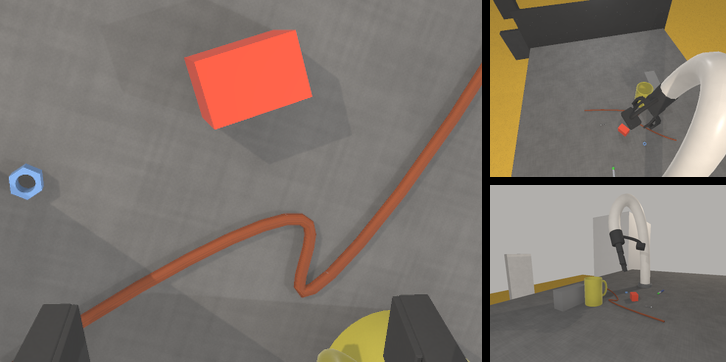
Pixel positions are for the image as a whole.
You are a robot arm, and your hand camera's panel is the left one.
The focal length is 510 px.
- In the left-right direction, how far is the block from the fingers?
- right by 0.007 meters
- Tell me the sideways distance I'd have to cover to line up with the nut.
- left by 0.091 meters
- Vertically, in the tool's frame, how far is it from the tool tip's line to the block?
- up by 0.017 meters
